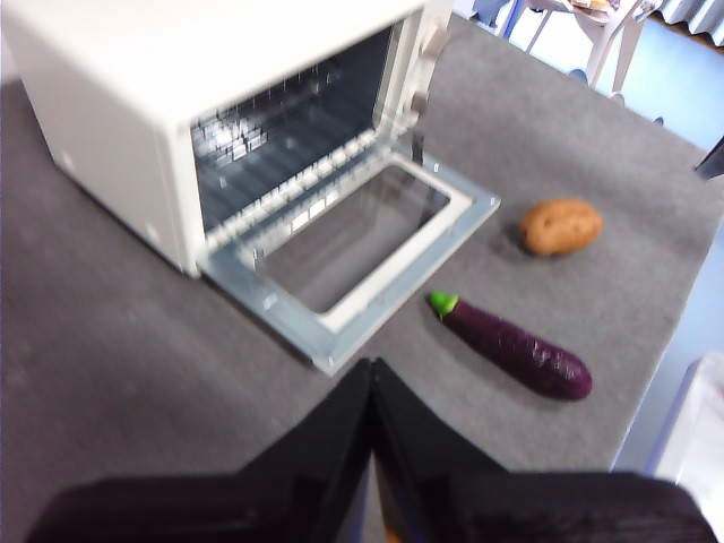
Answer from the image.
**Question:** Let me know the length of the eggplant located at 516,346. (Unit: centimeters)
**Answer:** That's around 15.7 centimeters.

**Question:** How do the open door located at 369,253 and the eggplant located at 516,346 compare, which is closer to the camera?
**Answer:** Pretty sure it's the eggplant.

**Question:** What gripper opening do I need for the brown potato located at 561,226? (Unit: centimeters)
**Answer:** 6.2 centimeters

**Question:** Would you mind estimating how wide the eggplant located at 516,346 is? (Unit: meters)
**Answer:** Something like 0.042 meters.

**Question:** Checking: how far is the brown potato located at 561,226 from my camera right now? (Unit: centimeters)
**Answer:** I'd say 56.0 centimeters.

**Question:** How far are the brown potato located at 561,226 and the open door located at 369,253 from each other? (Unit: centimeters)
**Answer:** Best guess: 21.1 centimeters.

